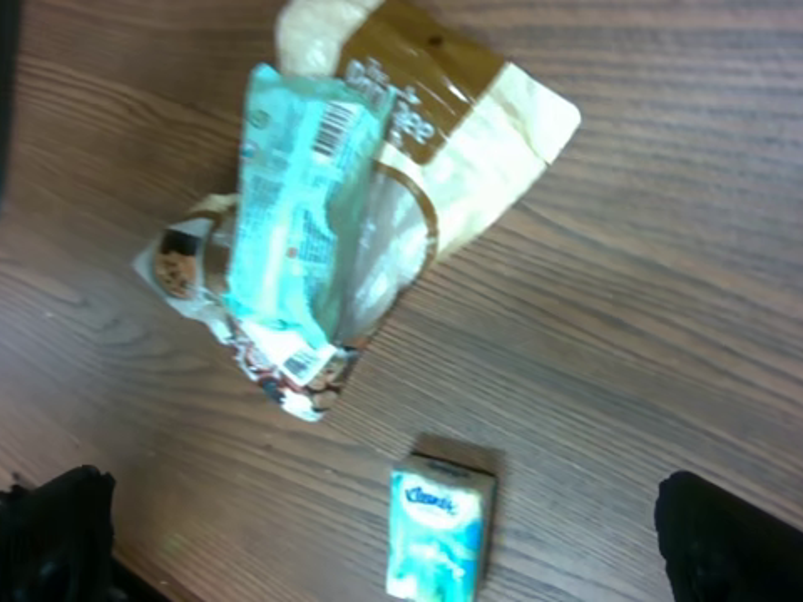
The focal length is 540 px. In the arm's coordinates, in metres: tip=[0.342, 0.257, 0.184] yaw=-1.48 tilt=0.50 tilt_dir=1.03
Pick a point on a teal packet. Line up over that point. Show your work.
Teal packet: pixel (315, 124)
Where the gripper would land: (555, 320)
Gap right in the picture ≈ -0.104 m
Gap up in the picture ≈ 0.092 m
Picture right, in the arm's axes = (cos(yaw), sin(yaw)) = (cos(-1.48), sin(-1.48)) = (0.091, -0.996)
Picture up, in the arm's axes = (-sin(yaw), cos(yaw)) = (0.996, 0.091)
Move = gap right × picture right + gap up × picture up = -0.104 × (0.091, -0.996) + 0.092 × (0.996, 0.091) = (0.082, 0.112) m
New position = tip + move = (0.342, 0.257) + (0.082, 0.112) = (0.424, 0.369) m
Length of the move = √(0.082² + 0.112²) = 0.139 m
Lined up already (within 0.02 m)? 0.139 ≥ 0.02, so no
